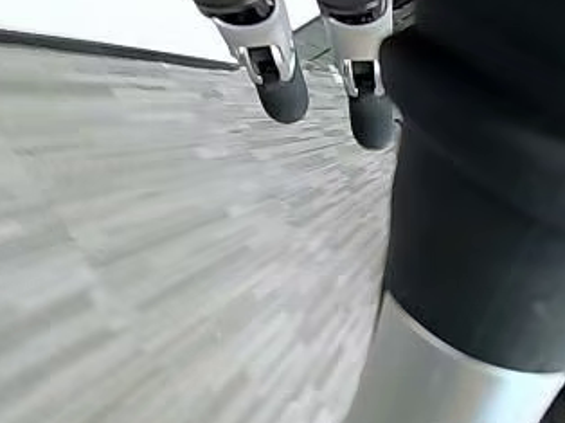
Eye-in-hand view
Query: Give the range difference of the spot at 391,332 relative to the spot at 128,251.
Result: approx. -1.209 m
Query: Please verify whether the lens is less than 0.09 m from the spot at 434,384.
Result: yes
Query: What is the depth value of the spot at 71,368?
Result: approx. 1.025 m
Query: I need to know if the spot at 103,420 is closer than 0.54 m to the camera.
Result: no
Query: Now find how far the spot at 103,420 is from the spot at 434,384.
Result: approx. 1.057 m
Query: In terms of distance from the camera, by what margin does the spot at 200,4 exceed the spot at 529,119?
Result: approx. 0.110 m
